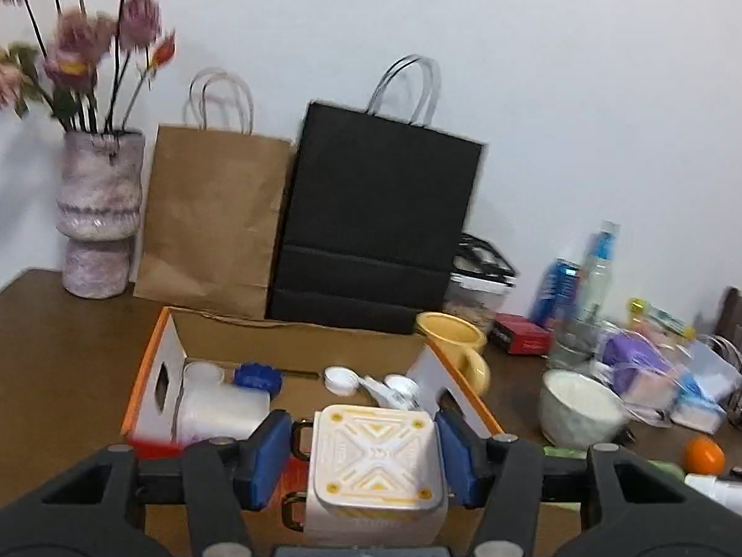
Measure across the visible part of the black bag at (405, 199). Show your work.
Real size ~ 25.0 cm
Opposite edges: (294, 176), (467, 212)
Size in pixels = sqrt((467 - 294)**2 + (212 - 176)**2) = 177 px
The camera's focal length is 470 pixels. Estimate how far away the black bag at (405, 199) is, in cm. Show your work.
Distance from the camera = focal length * real size / size in pixels = 470 * 25.0 / 177 = 66.4 cm
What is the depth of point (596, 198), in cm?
80.2
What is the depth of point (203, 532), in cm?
6.5
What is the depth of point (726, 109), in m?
0.757
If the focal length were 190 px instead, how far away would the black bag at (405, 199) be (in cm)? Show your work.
Distance from the camera = focal length * real size / size in pixels = 190 * 25.0 / 177 = 26.8 cm
